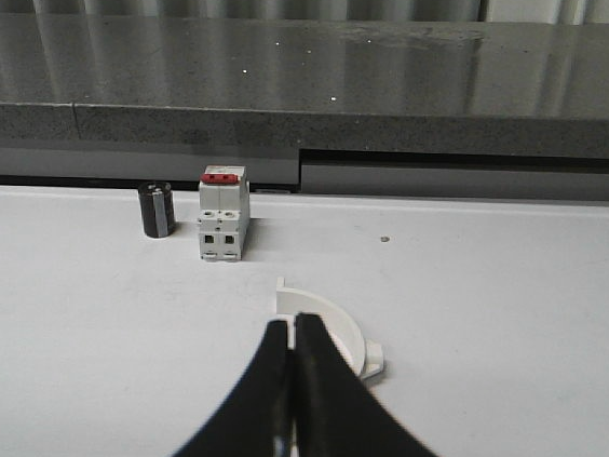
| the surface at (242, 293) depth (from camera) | 42.5 cm. |
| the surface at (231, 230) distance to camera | 44.8 cm. |
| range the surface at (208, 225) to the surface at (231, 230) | 1.9 cm. |
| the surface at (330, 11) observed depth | 104.0 cm. |
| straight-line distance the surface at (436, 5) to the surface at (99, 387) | 97.4 cm. |
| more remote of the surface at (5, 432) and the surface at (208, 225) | The surface at (208, 225). |
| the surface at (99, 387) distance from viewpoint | 33.9 cm. |
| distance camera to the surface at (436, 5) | 105.0 cm. |
